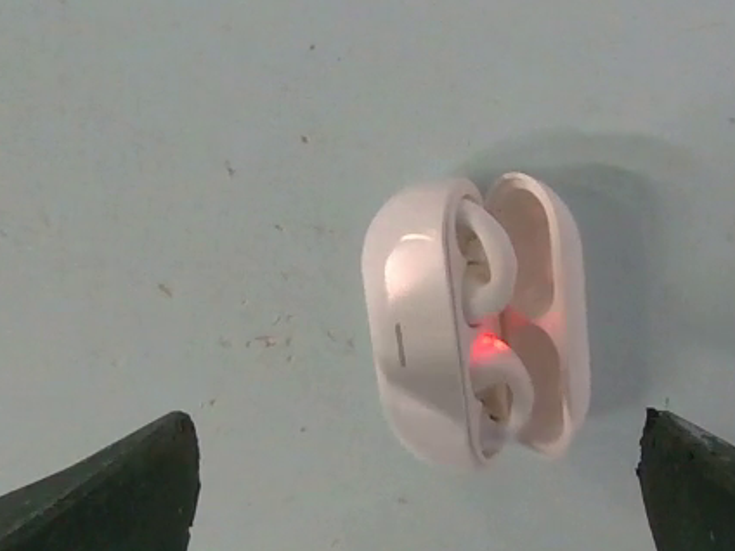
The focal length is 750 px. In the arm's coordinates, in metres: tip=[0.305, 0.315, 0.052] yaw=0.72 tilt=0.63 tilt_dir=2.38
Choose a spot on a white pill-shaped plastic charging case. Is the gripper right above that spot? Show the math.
White pill-shaped plastic charging case: pixel (472, 257)
Where the gripper would land: (423, 401)
Error right in the image ≈ 0.010 m
Error up in the image ≈ 0.031 m
Image right, in the arm's axes = (cos(yaw), sin(yaw)) = (cos(0.72), sin(0.72)) = (0.752, 0.659)
Image up, in the arm's axes = (-sin(yaw), cos(yaw)) = (-0.659, 0.752)
Move = error right × image right + error up × image up = 0.010 × (0.752, 0.659) + 0.031 × (-0.659, 0.752) = (-0.013, 0.030) m
New position = tip + move = (0.305, 0.315) + (-0.013, 0.030) = (0.292, 0.345) m
Length of the move = √((-0.013)² + 0.030²) = 0.033 m
Lined up (within 0.02 m)? 0.033 ≥ 0.02, so no
